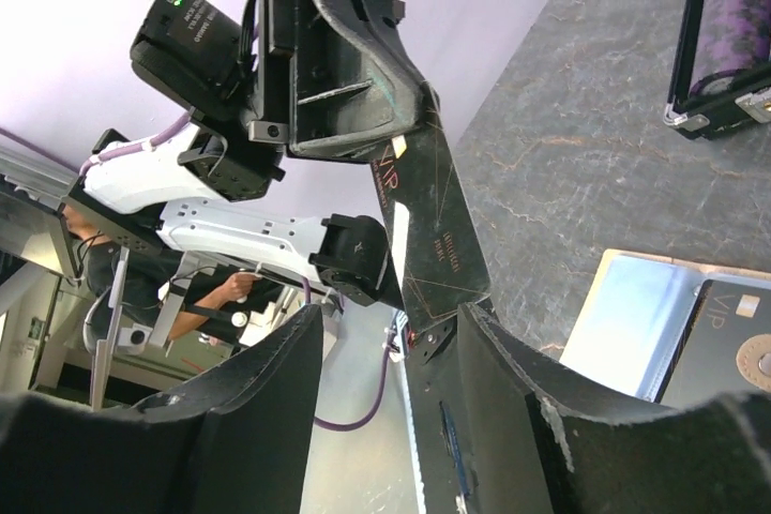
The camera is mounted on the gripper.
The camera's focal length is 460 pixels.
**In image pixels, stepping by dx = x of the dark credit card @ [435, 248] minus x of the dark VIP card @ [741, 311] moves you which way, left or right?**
left

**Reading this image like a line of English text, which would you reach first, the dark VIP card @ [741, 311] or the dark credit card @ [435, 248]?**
the dark credit card

